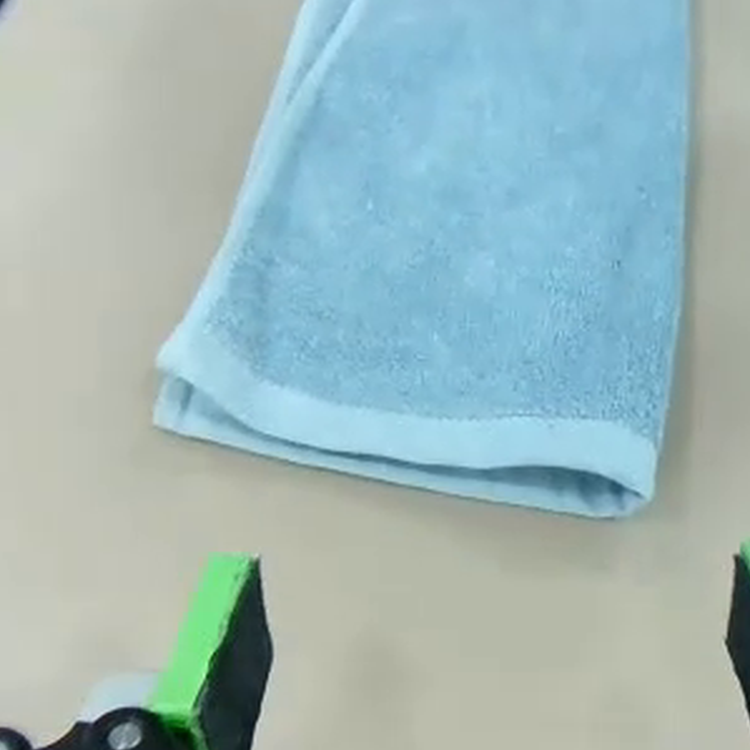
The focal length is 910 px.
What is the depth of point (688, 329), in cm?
33.1
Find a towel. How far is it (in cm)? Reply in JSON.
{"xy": [440, 297], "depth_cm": 32.5}
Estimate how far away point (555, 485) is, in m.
0.293
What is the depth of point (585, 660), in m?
0.264
